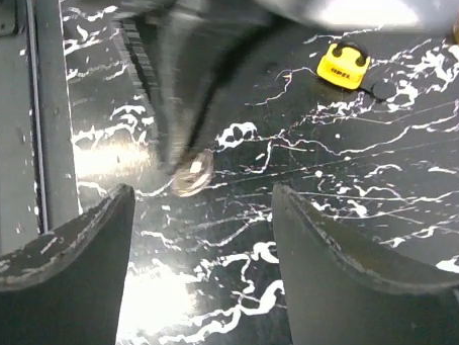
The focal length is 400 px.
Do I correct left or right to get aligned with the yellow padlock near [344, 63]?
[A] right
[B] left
A
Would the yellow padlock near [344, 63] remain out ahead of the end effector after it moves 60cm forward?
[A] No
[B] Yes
A
